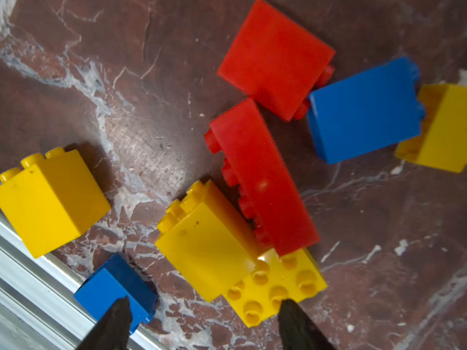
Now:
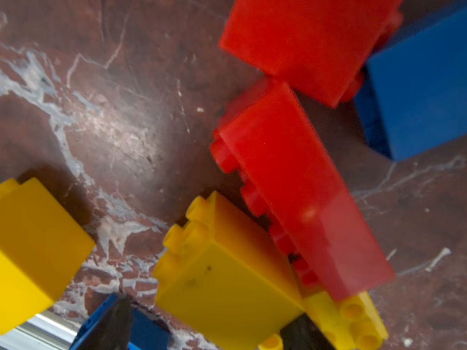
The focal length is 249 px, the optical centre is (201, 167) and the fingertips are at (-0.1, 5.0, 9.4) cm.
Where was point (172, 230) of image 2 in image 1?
[173, 203]
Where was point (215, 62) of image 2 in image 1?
[215, 84]
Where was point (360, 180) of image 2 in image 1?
[312, 181]
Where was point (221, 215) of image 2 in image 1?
[210, 192]
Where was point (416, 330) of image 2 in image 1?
[357, 317]
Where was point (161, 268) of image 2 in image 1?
[162, 225]
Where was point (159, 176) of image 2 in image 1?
[166, 160]
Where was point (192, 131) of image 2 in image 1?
[194, 129]
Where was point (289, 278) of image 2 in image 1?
[252, 240]
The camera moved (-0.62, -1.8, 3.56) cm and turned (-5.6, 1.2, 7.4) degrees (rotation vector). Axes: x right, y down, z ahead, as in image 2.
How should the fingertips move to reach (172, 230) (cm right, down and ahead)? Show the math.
Match in image 1: (173, 203)
Lens distortion: small
Corrected for the turn = (173, 203) rotated by (5.6, -1.2, -7.4) degrees = (171, 182)
Shift in y = 182 - 230 = -48 px
Pixels from centre = 182 - 167 = 15 px
Depth = (focal length * move down - pixels from centre * move ahead) / shift = (249 * (-1.8) - 15 * 3.56) / (-48) = (-448.2 - 53.4) / (-48) = -501.6 / (-48) = 10.5 cm
Right of the camera = (x - centre x) * depth / focal length = (172 - 201) * 10.5 / 249 = -1.2 cm
Down from the camera = (y - centre y) * depth / focal length = (230 - 167) * 10.5 / 249 = 2.7 cm
From the fingertips = (right, down, depth) - fingertips = (-1.2, 2.7, 10.5) - (-0.1, 5.0, 9.4) = (-1.1, -2.3, 1.1) cm
Between the fingers? no
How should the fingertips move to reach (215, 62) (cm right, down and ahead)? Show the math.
Match in image 1: (215, 84)
Lens distortion: small, but non-square pixels can throw off triangulation
Depth ~ 8.5 cm
Right of the camera ~ 0.5 cm
Down from the camera ~ -3.4 cm
From the fingertips = (right, down, depth) - fingertips = (0.5, -3.4, 8.5) - (-0.1, 5.0, 9.4) = (0.6, -8.4, -0.9) cm
Between the fingers? no
